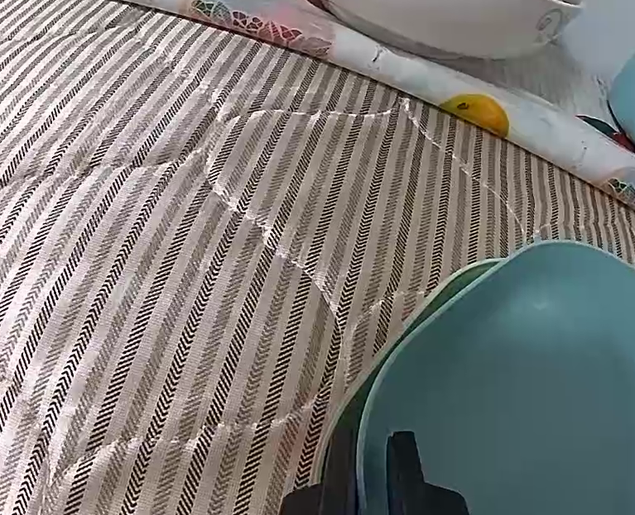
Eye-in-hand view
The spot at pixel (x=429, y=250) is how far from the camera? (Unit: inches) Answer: Close to 8.0 in.
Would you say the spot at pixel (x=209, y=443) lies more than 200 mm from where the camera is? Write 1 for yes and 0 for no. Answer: 0
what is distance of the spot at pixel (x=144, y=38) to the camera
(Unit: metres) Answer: The spot at pixel (x=144, y=38) sits about 0.232 m away.
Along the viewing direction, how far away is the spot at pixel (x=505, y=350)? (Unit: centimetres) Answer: Maybe 14.2 cm.
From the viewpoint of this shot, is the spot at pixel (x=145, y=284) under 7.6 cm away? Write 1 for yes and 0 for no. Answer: 0
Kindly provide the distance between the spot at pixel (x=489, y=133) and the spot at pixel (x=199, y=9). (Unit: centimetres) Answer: Roughly 16.8 cm.
